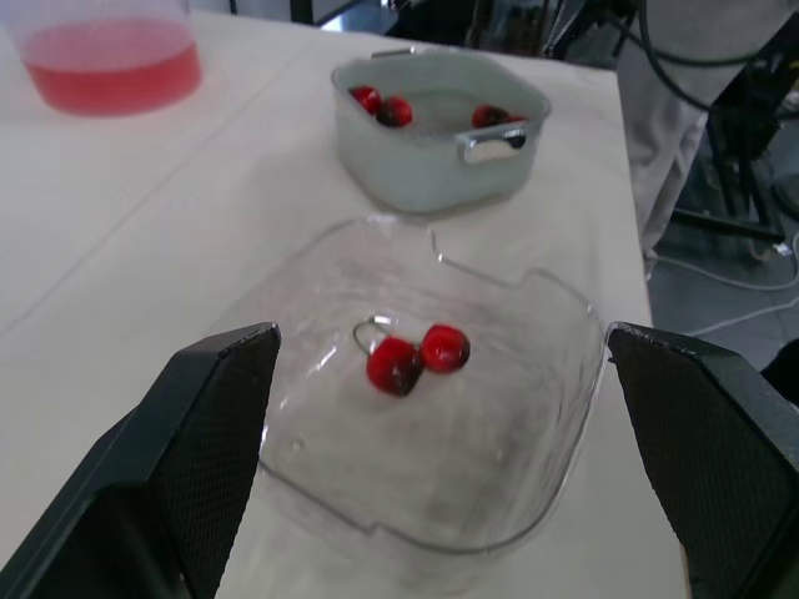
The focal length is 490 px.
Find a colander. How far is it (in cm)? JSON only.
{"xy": [413, 175], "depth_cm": 35.5}
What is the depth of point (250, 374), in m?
0.083
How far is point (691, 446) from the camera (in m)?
0.074
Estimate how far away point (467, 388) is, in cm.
28.6
